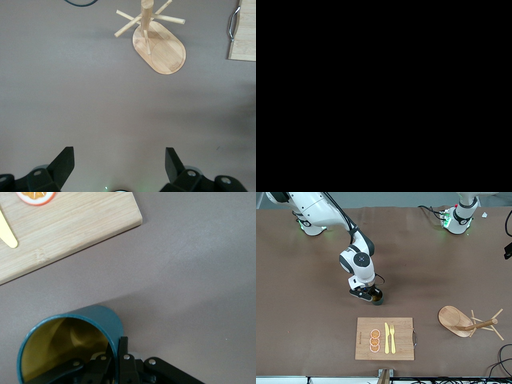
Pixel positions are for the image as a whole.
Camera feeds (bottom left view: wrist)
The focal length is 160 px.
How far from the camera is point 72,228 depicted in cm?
19.8

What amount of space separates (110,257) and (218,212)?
0.158 metres

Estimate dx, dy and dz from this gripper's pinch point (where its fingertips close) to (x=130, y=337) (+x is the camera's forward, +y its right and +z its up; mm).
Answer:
(50, 13, -8)

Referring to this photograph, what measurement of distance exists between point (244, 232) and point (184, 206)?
0.283 ft

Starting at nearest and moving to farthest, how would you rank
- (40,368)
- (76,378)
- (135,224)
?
(76,378)
(40,368)
(135,224)

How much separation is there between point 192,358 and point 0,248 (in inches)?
11.67

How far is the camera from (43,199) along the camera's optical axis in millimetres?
196

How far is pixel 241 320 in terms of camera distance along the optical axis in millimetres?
206

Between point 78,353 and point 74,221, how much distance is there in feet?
0.557

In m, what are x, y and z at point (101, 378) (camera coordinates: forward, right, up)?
(0.088, -0.016, -0.051)

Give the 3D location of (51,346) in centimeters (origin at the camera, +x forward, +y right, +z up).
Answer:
(16.6, -8.4, -6.3)

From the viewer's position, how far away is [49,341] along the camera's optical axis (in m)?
0.165

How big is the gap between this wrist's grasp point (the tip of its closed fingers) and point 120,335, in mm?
10

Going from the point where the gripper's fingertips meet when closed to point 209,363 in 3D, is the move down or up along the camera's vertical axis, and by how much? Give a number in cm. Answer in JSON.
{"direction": "down", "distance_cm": 4.3}

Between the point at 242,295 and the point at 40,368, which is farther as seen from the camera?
the point at 242,295

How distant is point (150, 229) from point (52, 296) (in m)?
0.164

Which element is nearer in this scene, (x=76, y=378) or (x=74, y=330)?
(x=76, y=378)

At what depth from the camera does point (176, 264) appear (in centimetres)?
21.0

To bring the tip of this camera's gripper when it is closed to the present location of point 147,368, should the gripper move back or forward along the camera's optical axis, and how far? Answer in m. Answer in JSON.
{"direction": "back", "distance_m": 0.057}

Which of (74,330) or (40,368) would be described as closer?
(40,368)

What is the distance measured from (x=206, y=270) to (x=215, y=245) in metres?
0.037

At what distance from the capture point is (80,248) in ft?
0.669

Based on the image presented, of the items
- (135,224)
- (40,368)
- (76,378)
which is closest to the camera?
(76,378)

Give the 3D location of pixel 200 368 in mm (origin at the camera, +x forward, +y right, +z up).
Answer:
(210, 97, -109)

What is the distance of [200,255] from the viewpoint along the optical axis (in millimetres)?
208

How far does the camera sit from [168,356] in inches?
8.34

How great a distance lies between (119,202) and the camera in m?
0.195
